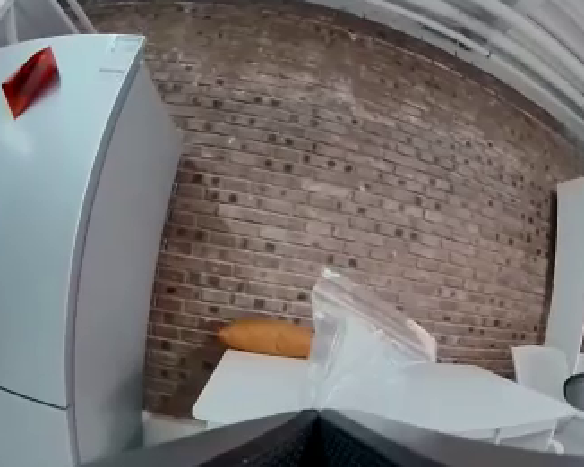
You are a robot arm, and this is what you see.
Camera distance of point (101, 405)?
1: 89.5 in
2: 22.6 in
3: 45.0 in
2: 22.6 in
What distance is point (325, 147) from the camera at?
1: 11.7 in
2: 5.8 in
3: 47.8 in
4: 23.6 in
3: 47.8 in
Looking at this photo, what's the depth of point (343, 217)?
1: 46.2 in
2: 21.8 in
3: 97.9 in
1: 46.2 in
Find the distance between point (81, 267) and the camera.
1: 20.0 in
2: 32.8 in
1: 20.0 in
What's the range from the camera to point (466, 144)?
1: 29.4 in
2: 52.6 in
2: 52.6 in
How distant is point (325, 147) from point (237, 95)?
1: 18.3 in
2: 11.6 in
1: 18.3 in
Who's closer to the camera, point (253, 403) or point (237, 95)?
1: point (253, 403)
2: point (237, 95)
1: point (253, 403)
